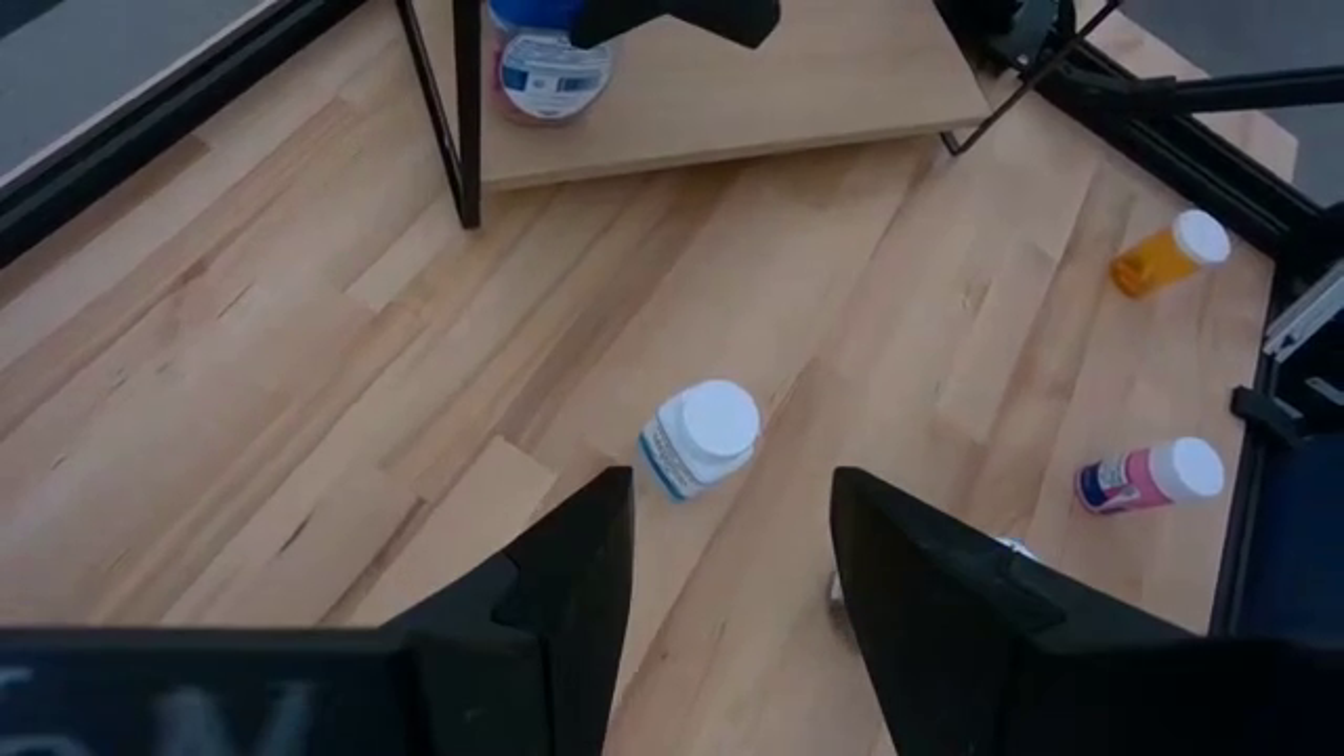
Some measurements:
Q: What width must the gripper clear to close on the orange bottle at 1187,248?
A: The estimated width of the orange bottle at 1187,248 is 1.6 in.
Q: Need depth of the orange bottle at 1187,248 from the camera.
A: The orange bottle at 1187,248 sits 19.8 in from the camera.
